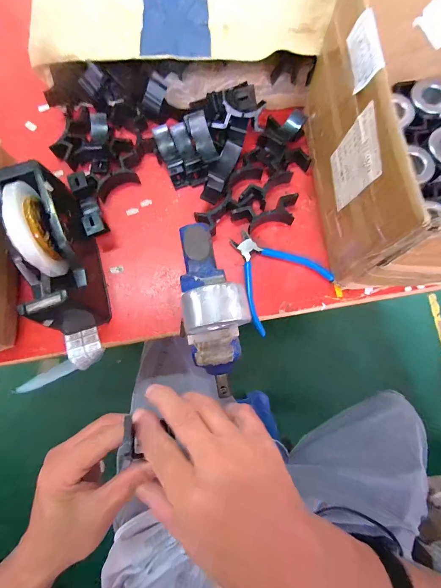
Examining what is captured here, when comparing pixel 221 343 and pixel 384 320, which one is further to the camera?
pixel 384 320

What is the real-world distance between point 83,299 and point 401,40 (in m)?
0.559

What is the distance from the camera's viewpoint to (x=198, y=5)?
1.241 feet

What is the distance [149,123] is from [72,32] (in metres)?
0.132

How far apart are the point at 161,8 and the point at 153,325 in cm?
42.8

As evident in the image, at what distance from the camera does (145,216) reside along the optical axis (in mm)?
419

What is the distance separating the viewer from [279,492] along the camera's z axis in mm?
164

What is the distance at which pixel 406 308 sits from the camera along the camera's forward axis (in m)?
1.220

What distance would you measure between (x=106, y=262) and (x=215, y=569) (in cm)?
36.3

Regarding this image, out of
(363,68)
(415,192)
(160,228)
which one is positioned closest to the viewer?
(415,192)

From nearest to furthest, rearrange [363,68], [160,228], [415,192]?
1. [415,192]
2. [363,68]
3. [160,228]

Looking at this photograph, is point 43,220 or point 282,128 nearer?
point 43,220

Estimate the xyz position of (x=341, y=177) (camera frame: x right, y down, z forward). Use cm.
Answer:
(13.9, -13.3, 31.3)

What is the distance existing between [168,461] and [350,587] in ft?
0.432

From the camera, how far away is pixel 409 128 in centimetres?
39.3

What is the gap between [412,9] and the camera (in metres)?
0.337

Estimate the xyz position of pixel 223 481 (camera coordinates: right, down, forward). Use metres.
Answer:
(0.002, 0.113, 0.156)

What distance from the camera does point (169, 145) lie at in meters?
0.414

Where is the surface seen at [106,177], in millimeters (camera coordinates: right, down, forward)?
(-172, -173, 406)

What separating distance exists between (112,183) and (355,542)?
1.649 feet

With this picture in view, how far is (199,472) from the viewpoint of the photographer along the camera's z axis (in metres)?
0.161

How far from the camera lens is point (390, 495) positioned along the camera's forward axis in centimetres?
40.7

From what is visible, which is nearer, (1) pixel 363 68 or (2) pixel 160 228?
(1) pixel 363 68
